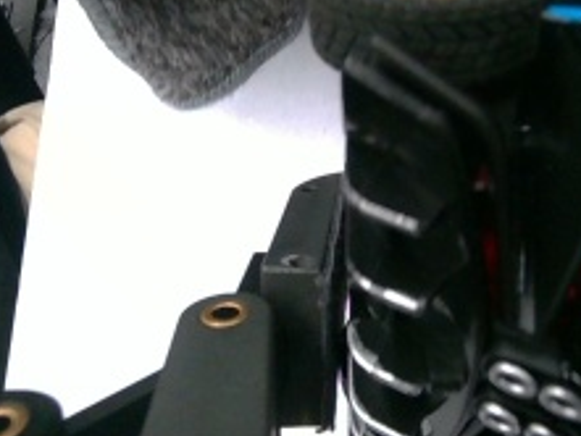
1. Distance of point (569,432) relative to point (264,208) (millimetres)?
103 millimetres
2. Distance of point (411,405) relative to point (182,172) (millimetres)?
110 millimetres
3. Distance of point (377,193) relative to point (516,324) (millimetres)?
23 millimetres
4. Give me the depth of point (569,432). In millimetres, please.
65 millimetres
